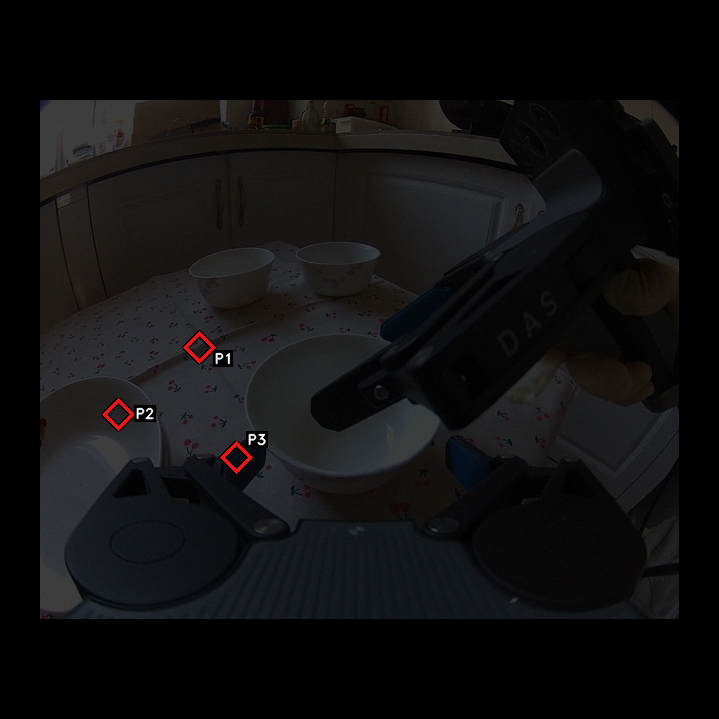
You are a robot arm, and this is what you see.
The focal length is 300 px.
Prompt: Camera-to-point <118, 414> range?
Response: approx. 165 millimetres

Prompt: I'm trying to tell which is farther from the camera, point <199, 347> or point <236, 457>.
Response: point <199, 347>

